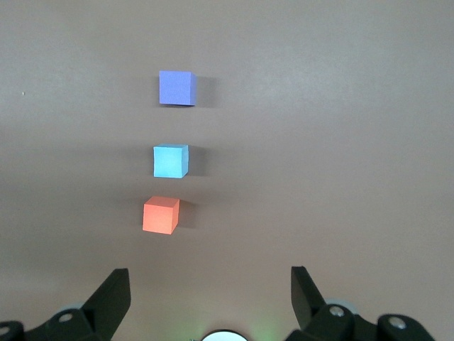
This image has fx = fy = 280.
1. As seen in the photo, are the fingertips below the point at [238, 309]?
no
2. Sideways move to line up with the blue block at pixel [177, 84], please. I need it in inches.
left by 3.2 inches
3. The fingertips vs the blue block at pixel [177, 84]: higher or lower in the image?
lower
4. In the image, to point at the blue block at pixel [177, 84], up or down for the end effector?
up
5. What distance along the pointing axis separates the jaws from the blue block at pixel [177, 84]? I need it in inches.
14.8 inches
